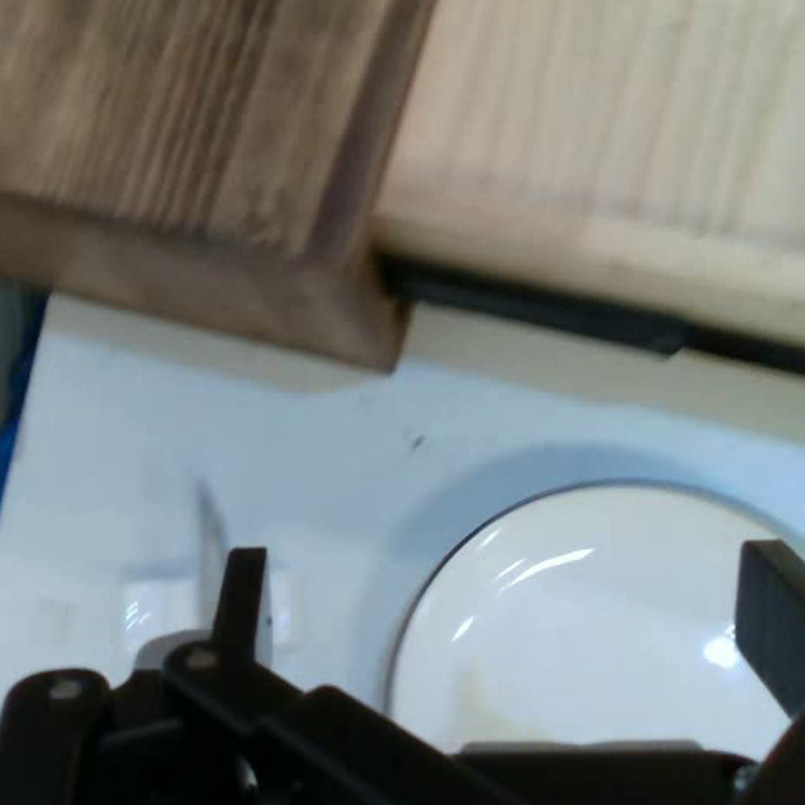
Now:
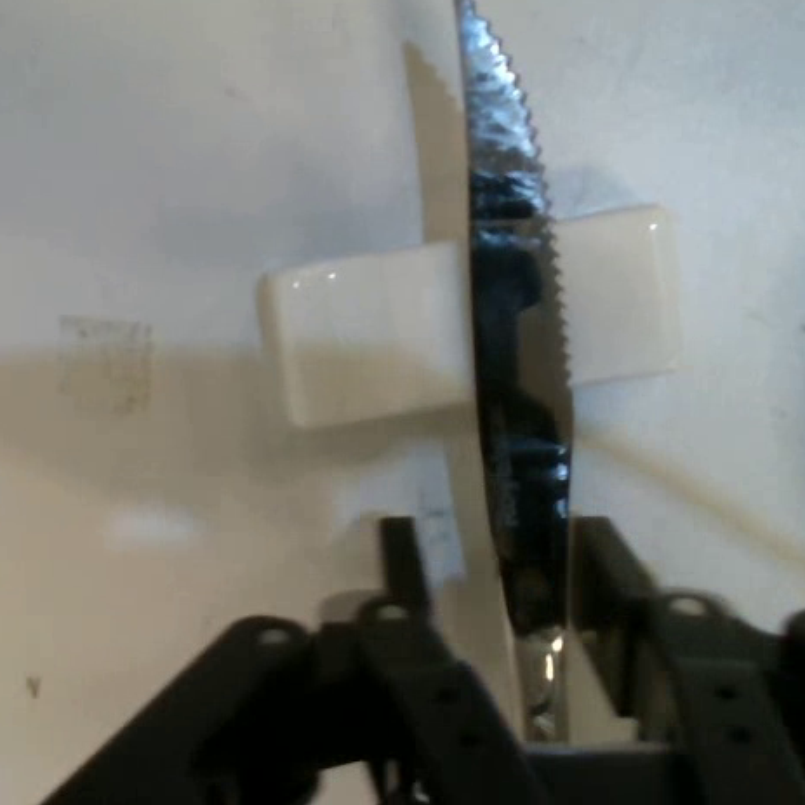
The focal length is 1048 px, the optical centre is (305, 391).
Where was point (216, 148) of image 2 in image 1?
[117, 525]
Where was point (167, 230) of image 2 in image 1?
[90, 560]
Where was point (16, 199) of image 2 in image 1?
[28, 541]
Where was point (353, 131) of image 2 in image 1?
[176, 522]
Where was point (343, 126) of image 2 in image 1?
[172, 520]
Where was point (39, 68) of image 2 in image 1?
[49, 485]
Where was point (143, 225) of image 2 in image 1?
[80, 557]
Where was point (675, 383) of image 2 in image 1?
[304, 653]
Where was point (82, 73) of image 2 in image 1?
[66, 489]
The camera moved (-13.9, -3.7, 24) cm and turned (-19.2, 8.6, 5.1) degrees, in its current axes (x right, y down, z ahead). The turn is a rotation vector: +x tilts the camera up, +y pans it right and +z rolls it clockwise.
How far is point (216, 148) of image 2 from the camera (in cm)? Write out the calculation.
Same point in image 1: (117, 525)
Lens distortion: small
Corrected for the turn = (117, 525) rotated by (19.2, -8.6, -5.1) degrees = (-58, 193)
Parallax in x = -58 − 216 = -274 px
Pixels from centre = -58 − 305 = -363 px
Depth = (focal length × move right − pixels from centre × move ahead) ÷ parallax = (1048 × (-13.9) − (-363) × 24) ÷ (-274) = (-14567.2 − (-8712)) ÷ (-274) = -5855.2 ÷ (-274) = 21.4 cm
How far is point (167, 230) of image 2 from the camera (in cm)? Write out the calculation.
Same point in image 1: (90, 560)
Lens distortion: small
Corrected for the turn = (90, 560) rotated by (19.2, -8.6, -5.1) degrees = (-81, 232)
Parallax in x = -81 − 167 = -248 px
Pixels from centre = -81 − 305 = -386 px
Depth = (focal length × move right − pixels from centre × move ahead) ÷ parallax = (1048 × (-13.9) − (-386) × 24) ÷ (-248) = (-14567.2 − (-9264)) ÷ (-248) = -5303.2 ÷ (-248) = 21.4 cm
